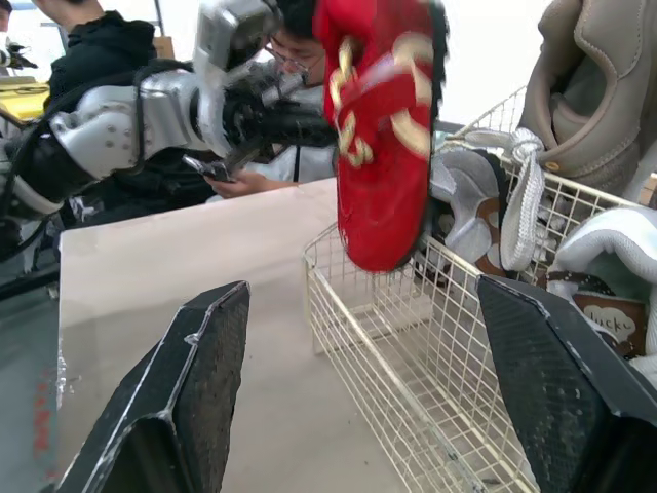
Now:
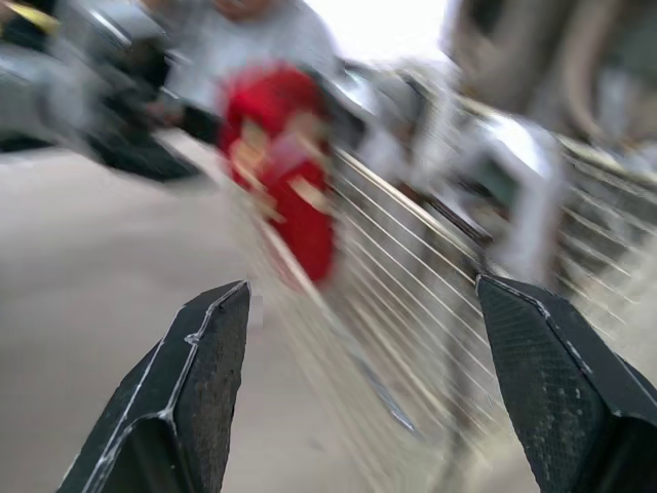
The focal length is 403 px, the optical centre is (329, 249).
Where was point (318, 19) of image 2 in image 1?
hidden
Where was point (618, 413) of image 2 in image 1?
on the gripper
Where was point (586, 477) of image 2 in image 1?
on the gripper
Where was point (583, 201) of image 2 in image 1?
out of view
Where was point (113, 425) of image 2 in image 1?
on the gripper
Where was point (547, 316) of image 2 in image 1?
on the gripper
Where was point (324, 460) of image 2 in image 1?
out of view
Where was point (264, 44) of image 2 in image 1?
hidden
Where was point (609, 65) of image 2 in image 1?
out of view
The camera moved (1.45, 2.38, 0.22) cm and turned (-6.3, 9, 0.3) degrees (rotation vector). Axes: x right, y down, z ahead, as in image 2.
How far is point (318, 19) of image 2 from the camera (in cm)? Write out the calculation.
Match in image 1: hidden, so can't triangulate
Depth ≈ 85.0 cm
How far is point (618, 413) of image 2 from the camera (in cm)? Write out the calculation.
Match in image 1: it moves with the camera, so can't triangulate
Depth ≈ 5.6 cm
